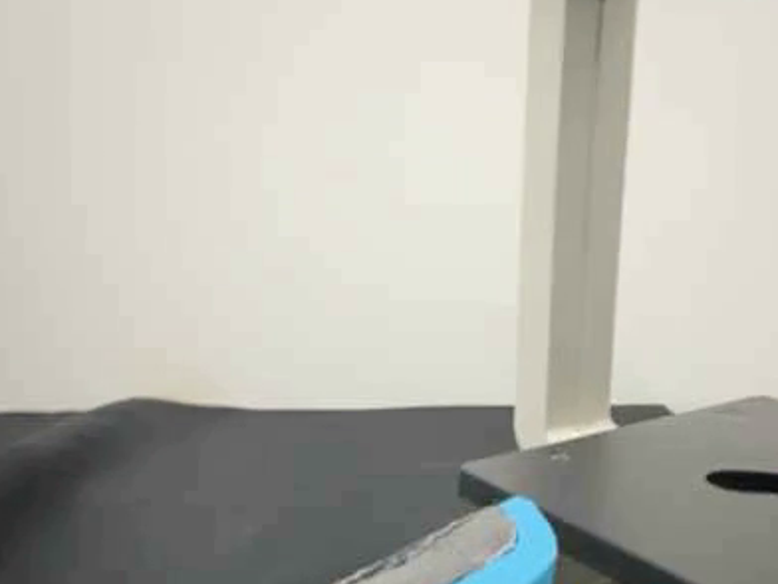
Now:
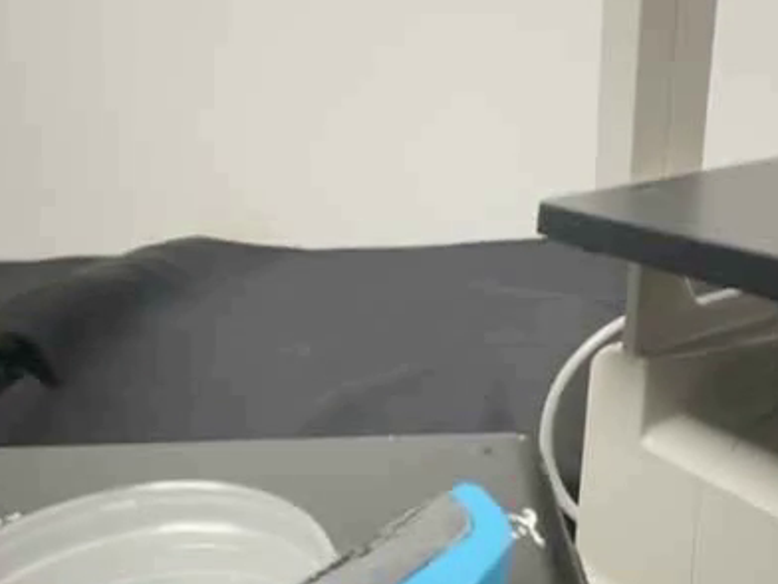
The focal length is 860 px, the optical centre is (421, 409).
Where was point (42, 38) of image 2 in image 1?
[8, 210]
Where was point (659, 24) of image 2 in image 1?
[569, 306]
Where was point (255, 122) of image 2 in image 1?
[209, 293]
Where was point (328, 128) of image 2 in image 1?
[280, 302]
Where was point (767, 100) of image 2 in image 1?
[684, 298]
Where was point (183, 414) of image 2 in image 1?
out of view
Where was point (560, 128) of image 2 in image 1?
[498, 311]
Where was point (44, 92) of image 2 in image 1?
[4, 258]
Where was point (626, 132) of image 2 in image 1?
[541, 391]
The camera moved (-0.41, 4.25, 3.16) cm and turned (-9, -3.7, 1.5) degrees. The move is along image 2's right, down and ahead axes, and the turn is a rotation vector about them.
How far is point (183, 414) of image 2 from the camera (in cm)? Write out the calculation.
In image 1: out of view, so can't triangulate
Estimated depth ≈ 67.8 cm
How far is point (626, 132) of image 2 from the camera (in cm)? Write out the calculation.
In image 1: (541, 391)
Lens distortion: small
Without the rotation = (541, 391) rotated by (9, 3.7, -1.5) degrees = (598, 249)
Disparity in y = 249 - 132 = 117 px
Pixels from centre = 249 - 409 = -160 px
Depth = (focal length · move down - pixels from centre · move ahead) / disparity = (860 · 4.25 - (-160) · 3.16) / 117 = (3655 - (-505.6)) / 117 = 4160.6 / 117 = 35.6 cm
